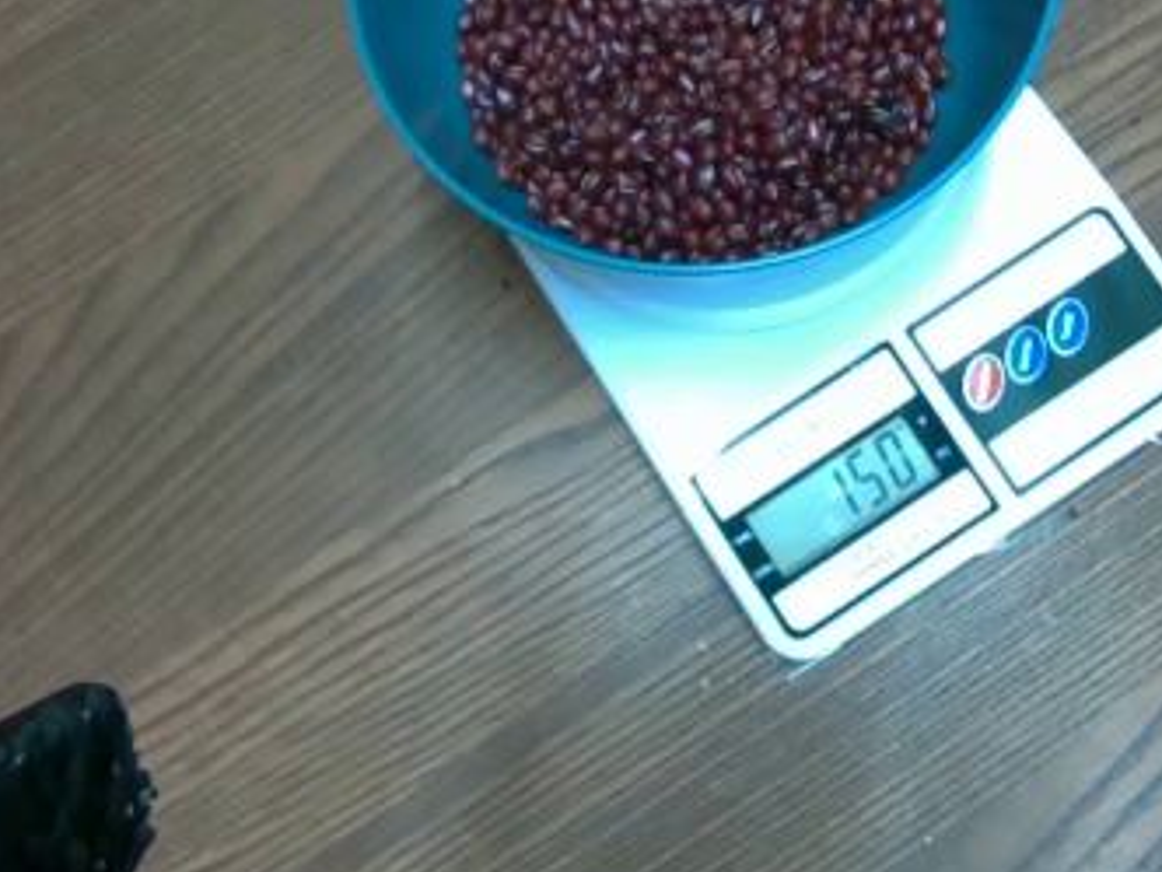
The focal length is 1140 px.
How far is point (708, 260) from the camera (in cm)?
29.7
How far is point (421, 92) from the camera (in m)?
0.285
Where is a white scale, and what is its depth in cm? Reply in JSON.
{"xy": [869, 414], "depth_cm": 31.9}
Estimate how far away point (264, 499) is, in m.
0.345
